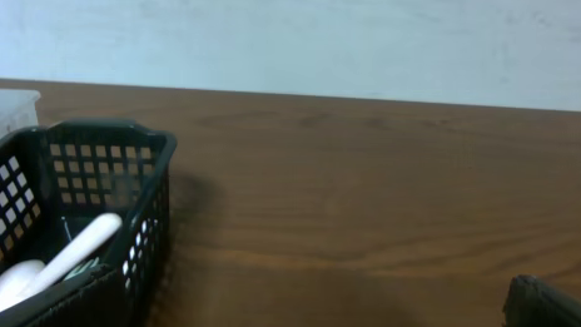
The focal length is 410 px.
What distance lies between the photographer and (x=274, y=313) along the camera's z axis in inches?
11.45

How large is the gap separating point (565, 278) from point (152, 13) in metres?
0.556

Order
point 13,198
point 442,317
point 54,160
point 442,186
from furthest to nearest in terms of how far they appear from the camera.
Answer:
point 442,186, point 54,160, point 13,198, point 442,317

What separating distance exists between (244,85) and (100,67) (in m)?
0.211

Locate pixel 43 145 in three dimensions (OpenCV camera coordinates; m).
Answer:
(-0.193, -0.014, 0.326)

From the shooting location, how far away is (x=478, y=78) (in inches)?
23.01

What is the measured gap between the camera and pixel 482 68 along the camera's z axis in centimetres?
57.5

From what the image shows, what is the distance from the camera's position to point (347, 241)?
1.163 ft

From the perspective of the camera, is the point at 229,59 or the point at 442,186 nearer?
the point at 442,186

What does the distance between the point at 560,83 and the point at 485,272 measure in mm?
412

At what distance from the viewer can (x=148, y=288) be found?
1.006 ft

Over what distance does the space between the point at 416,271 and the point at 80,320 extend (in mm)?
290

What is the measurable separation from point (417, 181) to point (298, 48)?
0.256 m

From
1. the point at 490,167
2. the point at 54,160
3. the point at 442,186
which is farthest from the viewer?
the point at 490,167

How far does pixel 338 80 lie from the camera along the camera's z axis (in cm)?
59.5

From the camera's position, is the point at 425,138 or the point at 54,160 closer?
the point at 54,160

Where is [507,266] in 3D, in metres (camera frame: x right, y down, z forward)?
(0.183, 0.087, 0.333)

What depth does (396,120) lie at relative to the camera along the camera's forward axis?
1.835 feet

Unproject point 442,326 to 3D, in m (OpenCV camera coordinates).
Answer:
(0.108, 0.115, 0.283)

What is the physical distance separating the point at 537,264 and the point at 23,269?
1.320ft

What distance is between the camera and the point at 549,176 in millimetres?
452

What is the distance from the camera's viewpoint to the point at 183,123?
0.530 m

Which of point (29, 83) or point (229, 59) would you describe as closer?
point (229, 59)
